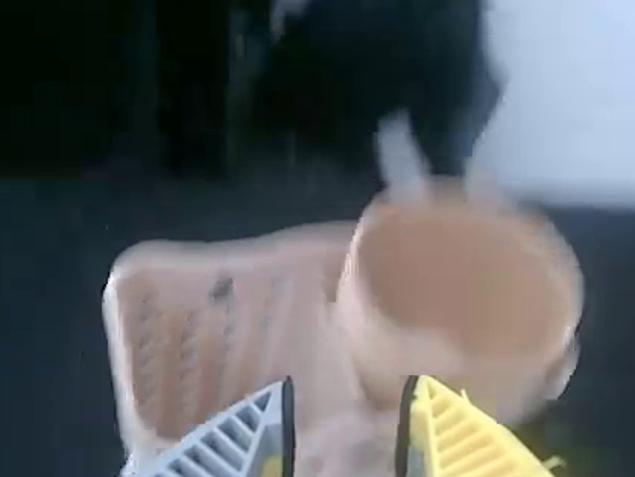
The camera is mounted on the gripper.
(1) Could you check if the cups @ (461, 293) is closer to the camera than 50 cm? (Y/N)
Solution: Y.
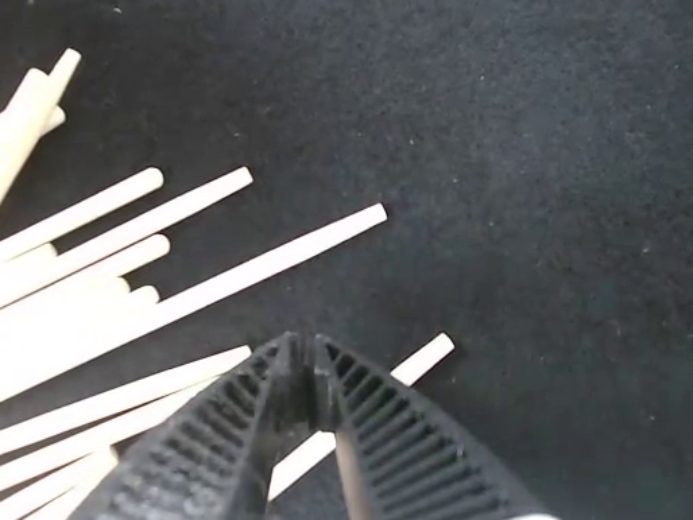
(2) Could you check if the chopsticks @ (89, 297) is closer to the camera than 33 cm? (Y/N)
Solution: Y.
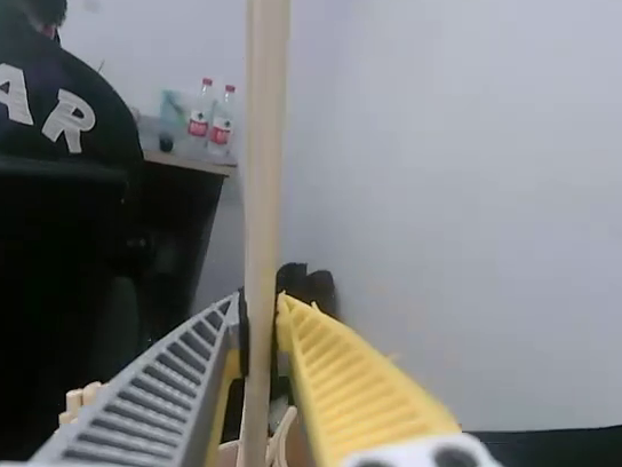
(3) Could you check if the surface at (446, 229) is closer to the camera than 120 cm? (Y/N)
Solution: Y.
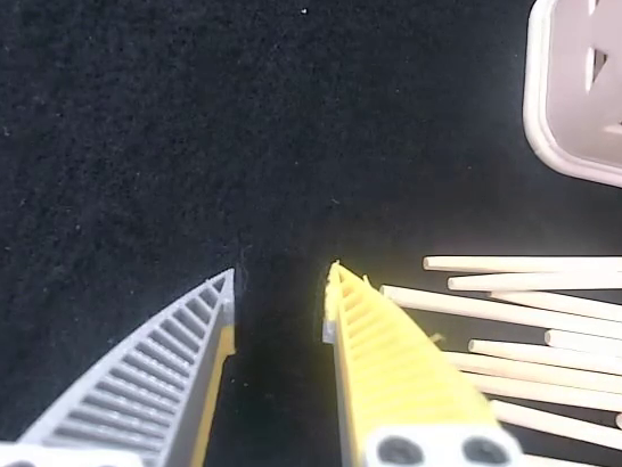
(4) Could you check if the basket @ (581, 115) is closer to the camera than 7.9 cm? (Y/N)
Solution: N.
